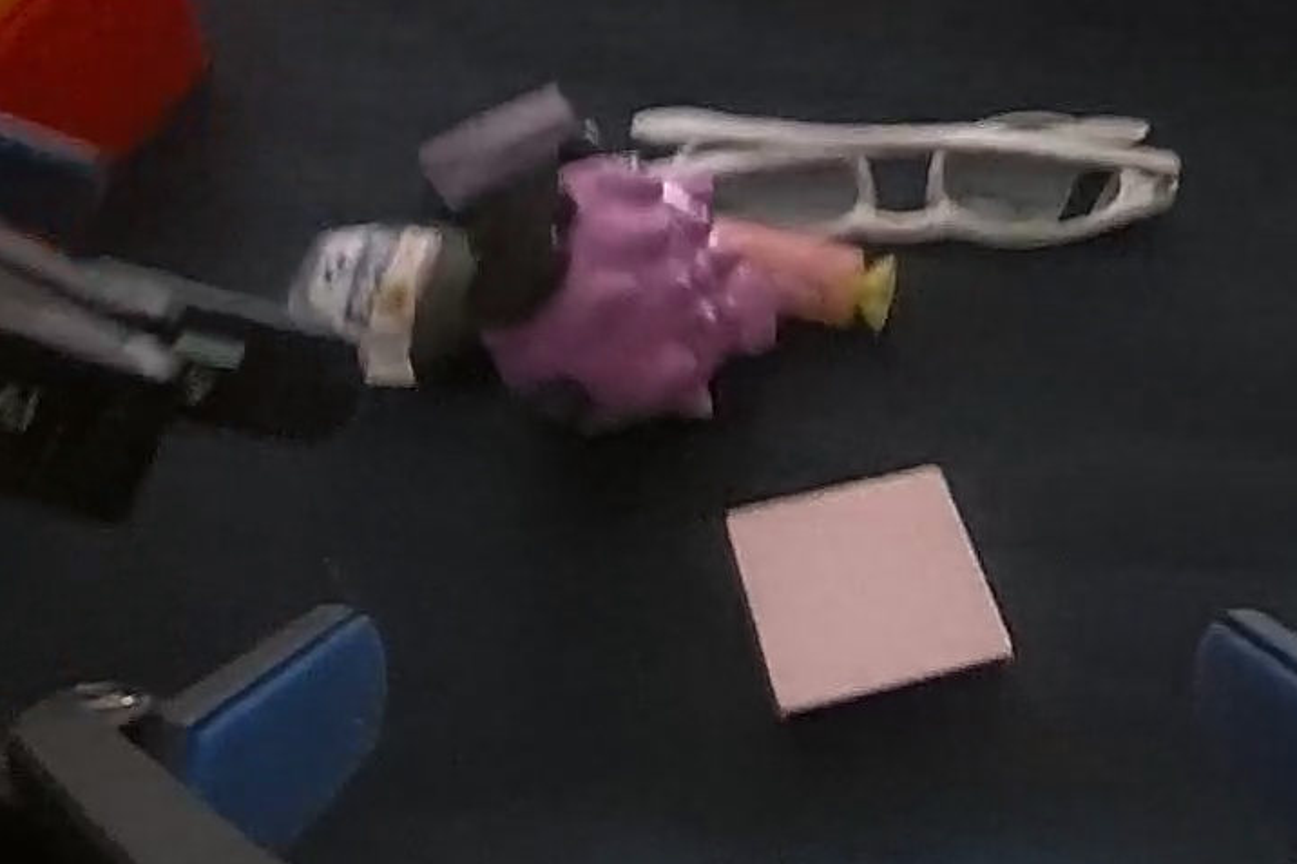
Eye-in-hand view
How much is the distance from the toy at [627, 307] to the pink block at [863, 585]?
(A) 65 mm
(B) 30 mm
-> (A)
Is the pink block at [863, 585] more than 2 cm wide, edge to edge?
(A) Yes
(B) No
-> (A)
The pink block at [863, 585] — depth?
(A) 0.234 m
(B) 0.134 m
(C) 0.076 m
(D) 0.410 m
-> (A)
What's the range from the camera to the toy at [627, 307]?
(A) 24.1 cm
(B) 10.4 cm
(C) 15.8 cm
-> (A)
